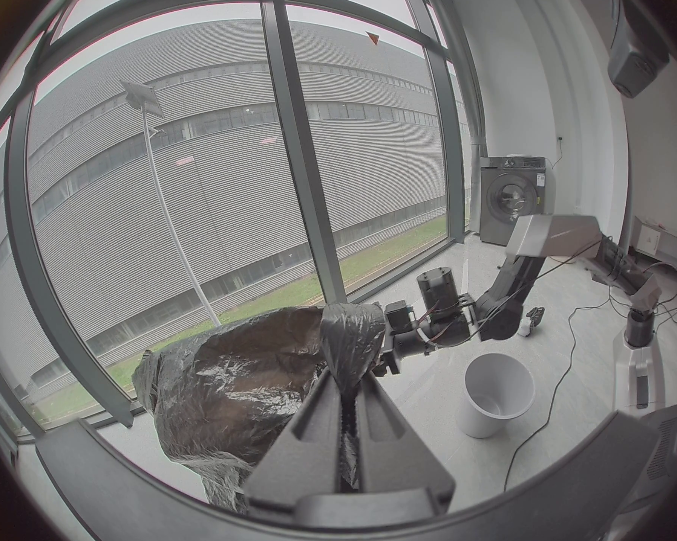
camera range to point (382, 84):
103 centimeters
point (325, 258) camera depth:
101 centimeters
point (265, 272) depth:
102 centimeters
point (397, 276) camera depth:
146 centimeters
depth margin point (508, 216) over point (262, 289):
21 centimeters
distance from camera to point (219, 162):
74 centimeters
est. distance point (262, 289) to point (508, 216):
191 centimeters
